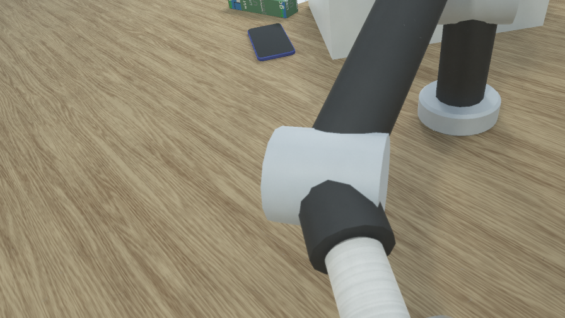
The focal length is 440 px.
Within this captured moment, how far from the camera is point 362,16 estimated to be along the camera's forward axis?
30.37 inches

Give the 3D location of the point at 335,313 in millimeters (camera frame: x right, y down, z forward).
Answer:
(50, 146, 413)

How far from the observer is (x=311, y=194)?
31.9 centimetres

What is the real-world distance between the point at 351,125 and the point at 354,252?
10.3 cm

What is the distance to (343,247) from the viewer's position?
29.2 cm

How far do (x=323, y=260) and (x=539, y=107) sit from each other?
480 millimetres

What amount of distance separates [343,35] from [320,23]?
132 mm

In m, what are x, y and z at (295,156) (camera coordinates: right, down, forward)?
(0.010, -0.002, 0.330)

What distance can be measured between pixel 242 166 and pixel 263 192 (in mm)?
271

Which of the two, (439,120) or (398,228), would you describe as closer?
(398,228)

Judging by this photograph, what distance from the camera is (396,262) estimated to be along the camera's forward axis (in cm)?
44.9

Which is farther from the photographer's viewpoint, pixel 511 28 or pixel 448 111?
pixel 511 28

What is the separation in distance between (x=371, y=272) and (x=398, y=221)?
0.748ft

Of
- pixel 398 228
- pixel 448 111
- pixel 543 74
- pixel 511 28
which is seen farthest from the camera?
pixel 511 28

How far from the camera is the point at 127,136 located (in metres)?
0.70

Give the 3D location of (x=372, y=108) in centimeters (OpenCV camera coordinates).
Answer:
(7.2, -4.1, 34.9)

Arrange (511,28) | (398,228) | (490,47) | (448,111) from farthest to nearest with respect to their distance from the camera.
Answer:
(511,28)
(448,111)
(490,47)
(398,228)

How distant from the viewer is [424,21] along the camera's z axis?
386mm

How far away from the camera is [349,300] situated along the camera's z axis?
27.0 cm

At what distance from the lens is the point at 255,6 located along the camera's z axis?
1.05 m

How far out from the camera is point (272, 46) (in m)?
0.88

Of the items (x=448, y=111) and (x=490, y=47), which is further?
(x=448, y=111)

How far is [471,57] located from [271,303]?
38.1cm
